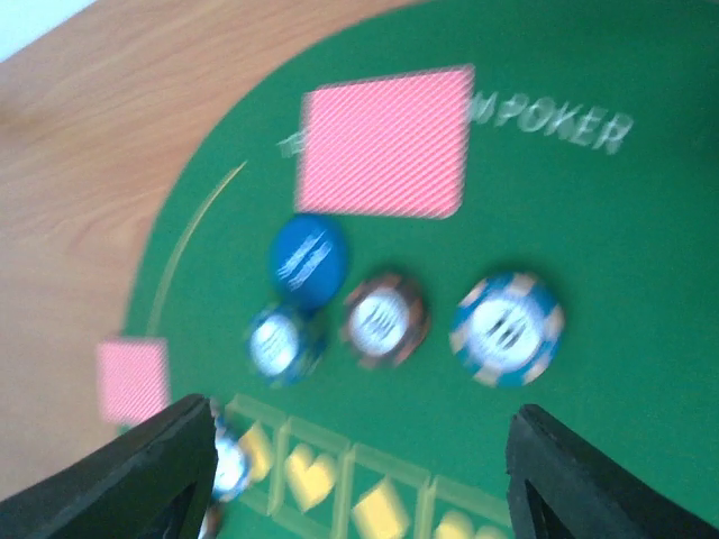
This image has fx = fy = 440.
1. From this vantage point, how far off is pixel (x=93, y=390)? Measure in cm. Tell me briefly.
Looks like 37.8 centimeters.
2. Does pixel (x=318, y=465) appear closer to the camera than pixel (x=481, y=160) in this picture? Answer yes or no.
no
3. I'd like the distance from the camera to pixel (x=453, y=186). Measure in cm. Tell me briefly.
19.3 centimeters, roughly.
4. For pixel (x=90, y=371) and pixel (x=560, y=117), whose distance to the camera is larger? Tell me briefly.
Pixel (x=90, y=371).
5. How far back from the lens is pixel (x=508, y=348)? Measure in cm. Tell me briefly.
Around 17.1 centimeters.
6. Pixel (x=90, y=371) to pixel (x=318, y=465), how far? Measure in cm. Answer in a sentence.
It's about 25.7 centimeters.
